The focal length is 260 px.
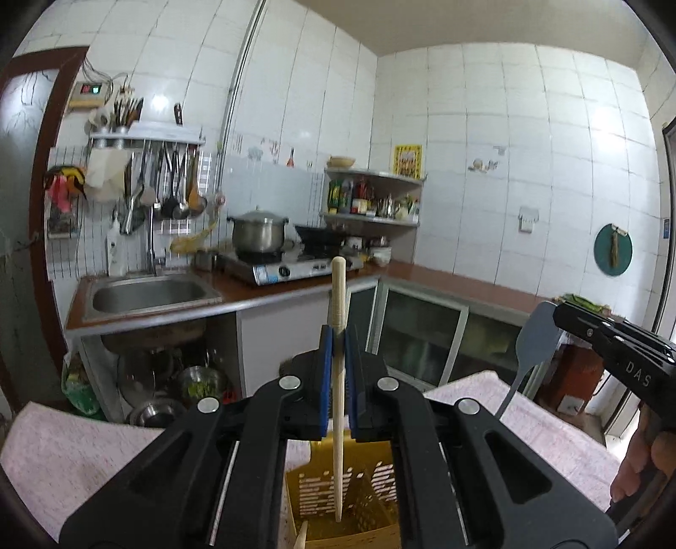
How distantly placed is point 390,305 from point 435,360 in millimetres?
423

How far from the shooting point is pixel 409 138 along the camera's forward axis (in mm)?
1862

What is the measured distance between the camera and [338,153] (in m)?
1.860

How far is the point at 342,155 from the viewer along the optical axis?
6.201ft

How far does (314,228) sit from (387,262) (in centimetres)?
72.4

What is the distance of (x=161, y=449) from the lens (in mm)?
45

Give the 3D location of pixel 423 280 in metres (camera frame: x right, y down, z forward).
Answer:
(0.498, 0.066, 1.466)

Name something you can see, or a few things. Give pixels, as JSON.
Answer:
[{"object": "yellow basket", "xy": [368, 498]}]

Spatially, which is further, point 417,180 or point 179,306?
point 417,180

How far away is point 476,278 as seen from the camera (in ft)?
5.456

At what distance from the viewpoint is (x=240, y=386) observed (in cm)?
95.0

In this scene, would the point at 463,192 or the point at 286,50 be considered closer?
the point at 286,50

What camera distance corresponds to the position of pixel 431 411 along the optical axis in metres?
0.066

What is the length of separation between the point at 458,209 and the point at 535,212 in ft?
1.908

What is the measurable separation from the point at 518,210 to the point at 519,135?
54.9cm

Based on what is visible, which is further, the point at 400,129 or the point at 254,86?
the point at 400,129

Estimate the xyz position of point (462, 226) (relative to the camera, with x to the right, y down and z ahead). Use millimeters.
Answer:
(891, -307, 1693)

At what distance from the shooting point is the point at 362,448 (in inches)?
7.21
